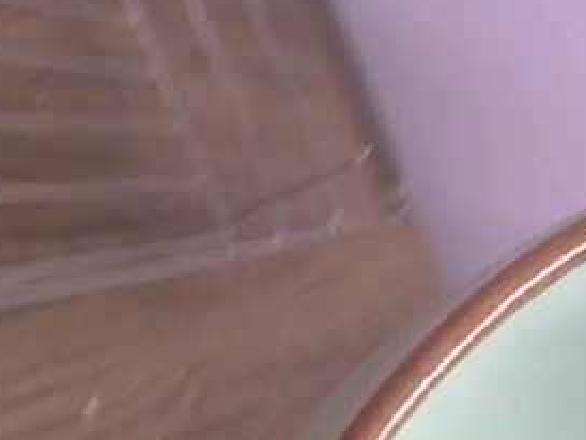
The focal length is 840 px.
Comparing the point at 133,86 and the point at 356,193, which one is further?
the point at 356,193

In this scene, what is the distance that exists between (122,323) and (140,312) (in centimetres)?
1.4

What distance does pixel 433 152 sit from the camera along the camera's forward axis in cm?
76.6

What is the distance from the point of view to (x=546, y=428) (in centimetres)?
11.2

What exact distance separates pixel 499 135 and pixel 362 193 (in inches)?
6.25

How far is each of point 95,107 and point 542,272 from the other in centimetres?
36.4

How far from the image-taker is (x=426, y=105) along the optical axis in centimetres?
76.8

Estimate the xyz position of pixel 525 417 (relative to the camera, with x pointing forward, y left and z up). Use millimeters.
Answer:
(110, -30, -26)

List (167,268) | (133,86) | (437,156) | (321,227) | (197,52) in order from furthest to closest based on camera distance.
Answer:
(437,156) > (321,227) > (197,52) > (133,86) > (167,268)

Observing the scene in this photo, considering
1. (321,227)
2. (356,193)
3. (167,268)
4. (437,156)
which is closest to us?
(167,268)

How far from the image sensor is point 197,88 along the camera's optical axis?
0.505m

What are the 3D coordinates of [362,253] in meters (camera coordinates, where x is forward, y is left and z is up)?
(0.611, -0.049, -0.025)

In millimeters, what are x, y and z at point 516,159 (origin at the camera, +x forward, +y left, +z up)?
(733, -187, 50)

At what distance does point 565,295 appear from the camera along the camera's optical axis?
100 millimetres

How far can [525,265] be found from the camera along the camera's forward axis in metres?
0.075

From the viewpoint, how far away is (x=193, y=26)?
1.738 feet

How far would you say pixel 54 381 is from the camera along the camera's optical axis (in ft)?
1.051

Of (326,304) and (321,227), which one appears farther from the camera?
(321,227)

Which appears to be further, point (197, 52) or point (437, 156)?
point (437, 156)

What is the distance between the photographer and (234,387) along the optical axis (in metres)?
0.419

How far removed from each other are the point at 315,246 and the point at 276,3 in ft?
0.689

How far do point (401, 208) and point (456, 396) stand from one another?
23.85 inches

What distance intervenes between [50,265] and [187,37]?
0.220m
